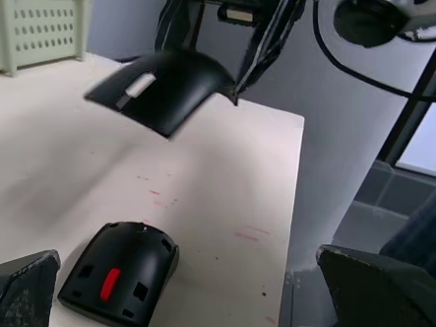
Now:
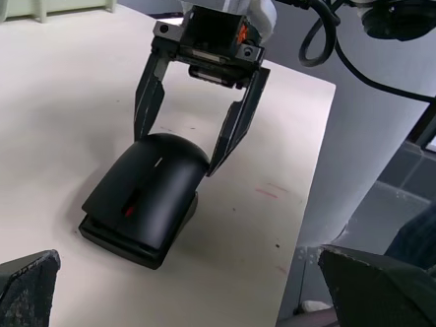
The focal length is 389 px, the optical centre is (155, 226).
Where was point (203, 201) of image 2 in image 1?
[184, 253]
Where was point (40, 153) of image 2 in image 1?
[14, 215]
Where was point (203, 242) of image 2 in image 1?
[187, 298]
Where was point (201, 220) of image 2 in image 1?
[184, 273]
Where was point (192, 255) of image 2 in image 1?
[177, 313]
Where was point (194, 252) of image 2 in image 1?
[179, 310]
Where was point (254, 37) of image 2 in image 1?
moved
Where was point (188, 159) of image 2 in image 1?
moved
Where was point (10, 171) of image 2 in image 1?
out of view
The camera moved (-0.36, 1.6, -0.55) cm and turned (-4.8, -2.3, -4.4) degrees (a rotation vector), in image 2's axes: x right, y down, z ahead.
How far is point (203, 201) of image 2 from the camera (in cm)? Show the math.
Same point in image 1: (184, 253)
Lens distortion: small
Without the rotation = (184, 253) rotated by (4.8, 2.3, 4.4) degrees = (199, 223)
Disparity in y = 223 - 201 = 22 px
Pixels from centre = 223 - 226 = -3 px
Depth = (focal length * move down - pixels from centre * move ahead) / disparity = (389 * 1.6 - (-3) * (-0.55)) / 22 = (622.4 - 1.65) / 22 = 620.75 / 22 = 28.2 cm
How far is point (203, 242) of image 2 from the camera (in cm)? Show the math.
Same point in image 1: (187, 298)
Lens distortion: small
Without the rotation = (187, 298) rotated by (4.8, 2.3, 4.4) degrees = (198, 268)
Disparity in y = 268 - 242 = 26 px
Pixels from centre = 268 - 226 = 42 px
Depth = (focal length * move down - pixels from centre * move ahead) / disparity = (389 * 1.6 - 42 * (-0.55)) / 26 = (622.4 - (-23.1)) / 26 = 645.5 / 26 = 24.8 cm
